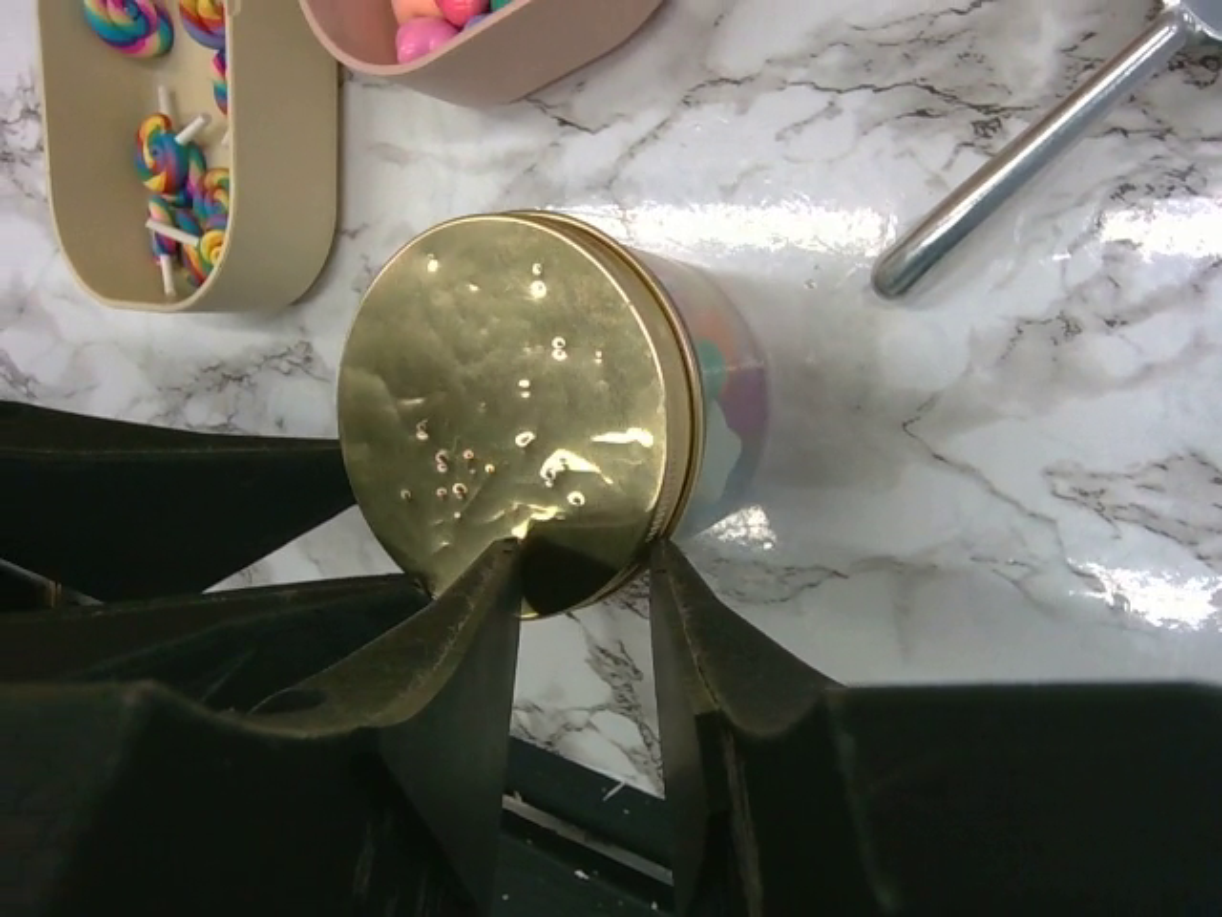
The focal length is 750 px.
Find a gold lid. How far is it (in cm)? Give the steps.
Pixel: (516, 383)
Edge pixels: (500, 216), (534, 616)
Apparent size = √((534 - 500)² + (616 - 216)²) = 401 px
Physical size ≈ 7.9 cm
Distance = focal length × physical size / apparent size = 750 × 7.9 / 401 = 14.8 cm
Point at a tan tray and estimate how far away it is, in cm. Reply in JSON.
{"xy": [281, 153], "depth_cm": 22.2}
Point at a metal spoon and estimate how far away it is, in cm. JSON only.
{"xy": [940, 239], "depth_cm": 15.1}
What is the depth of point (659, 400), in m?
0.133
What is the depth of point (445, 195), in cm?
23.0
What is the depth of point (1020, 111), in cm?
15.6
